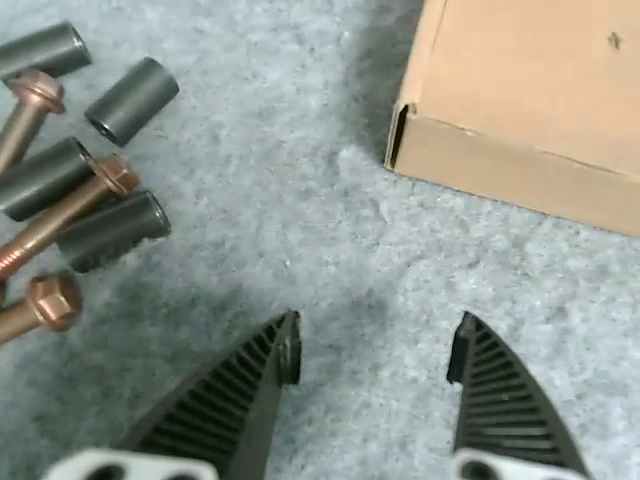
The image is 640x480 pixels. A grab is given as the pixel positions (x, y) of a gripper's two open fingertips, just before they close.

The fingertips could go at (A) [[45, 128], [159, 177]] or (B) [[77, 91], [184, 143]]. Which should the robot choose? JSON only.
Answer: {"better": "B", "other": "slips"}

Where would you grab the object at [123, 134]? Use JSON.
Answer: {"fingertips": [[103, 84], [175, 132]]}

